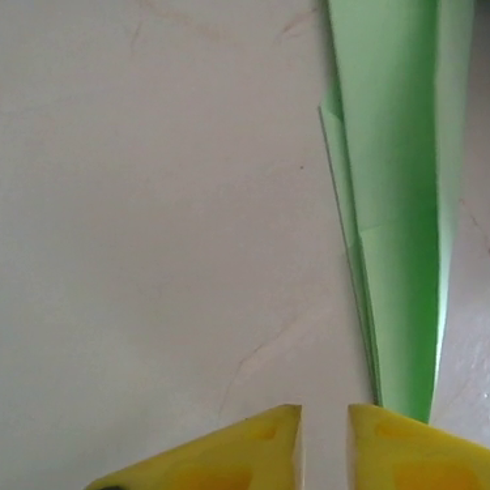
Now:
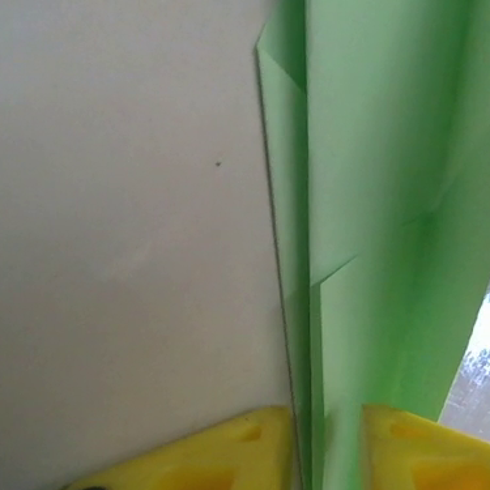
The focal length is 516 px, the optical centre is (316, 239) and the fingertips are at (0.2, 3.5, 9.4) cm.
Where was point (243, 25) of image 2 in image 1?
[311, 96]
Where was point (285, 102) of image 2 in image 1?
[336, 131]
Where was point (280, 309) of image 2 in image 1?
[346, 258]
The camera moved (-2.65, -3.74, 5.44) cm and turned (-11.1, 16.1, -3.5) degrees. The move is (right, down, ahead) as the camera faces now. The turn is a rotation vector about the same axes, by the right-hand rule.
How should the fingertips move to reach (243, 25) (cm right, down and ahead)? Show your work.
In image 1: (311, 96)
Lens distortion: small
With the camera's turn undone = (311, 96) rotated by (11.1, -16.1, 3.5) degrees = (168, -34)
Shift in x = 168 - 243 = -75 px
Pixels from centre = 168 - 316 = -148 px
Depth = (focal length × move right - pixels from centre × move ahead) / shift = (516 × (-2.65) - (-148) × 5.44) / (-75) = (-1367.4 - (-805.12)) / (-75) = -562.28 / (-75) = 7.5 cm
Right of the camera = (x - centre x) × depth / focal length = (243 - 316) × 7.5 / 516 = -1.1 cm
Down from the camera = (y - centre y) × depth / focal length = (25 - 239) × 7.5 / 516 = -3.1 cm
From the fingertips = (right, down, depth) - fingertips = (-1.1, -3.1, 7.5) - (0.2, 3.5, 9.4) = (-1.3, -6.6, -1.9) cm
Is that point where the fingertips would close? no
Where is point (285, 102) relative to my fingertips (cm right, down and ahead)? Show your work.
In image 1: (336, 131)
Lens distortion: small
With the camera's turn undone = (336, 131) rotated by (11.1, -16.1, 3.5) degrees = (195, 12)
Shift in x = 195 - 285 = -90 px
Pixels from centre = 195 - 316 = -121 px
Depth = (focal length × move right - pixels from centre × move ahead) / shift = (516 × (-2.65) - (-121) × 5.44) / (-90) = (-1367.4 - (-658.24)) / (-90) = -709.16 / (-90) = 7.9 cm
Right of the camera = (x - centre x) × depth / focal length = (285 - 316) × 7.9 / 516 = -0.5 cm
Down from the camera = (y - centre y) × depth / focal length = (102 - 239) × 7.9 / 516 = -2.1 cm
From the fingertips = (right, down, depth) - fingertips = (-0.5, -2.1, 7.9) - (0.2, 3.5, 9.4) = (-0.7, -5.6, -1.5) cm
Is that point where the fingertips would close? no
